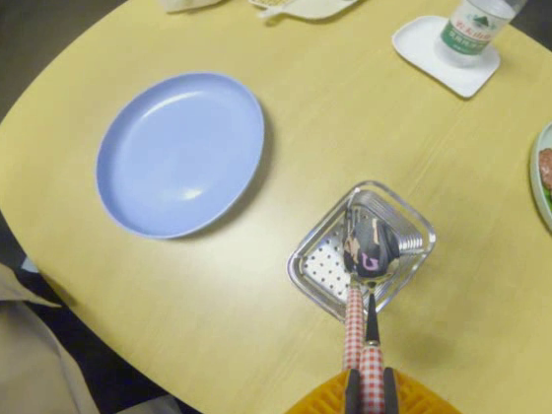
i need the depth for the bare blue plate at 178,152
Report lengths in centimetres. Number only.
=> 37.7
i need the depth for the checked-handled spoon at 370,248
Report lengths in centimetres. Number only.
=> 20.5
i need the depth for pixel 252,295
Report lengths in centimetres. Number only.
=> 33.6
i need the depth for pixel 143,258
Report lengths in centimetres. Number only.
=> 37.0
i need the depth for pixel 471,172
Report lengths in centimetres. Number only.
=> 31.6
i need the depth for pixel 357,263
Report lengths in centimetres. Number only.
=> 20.5
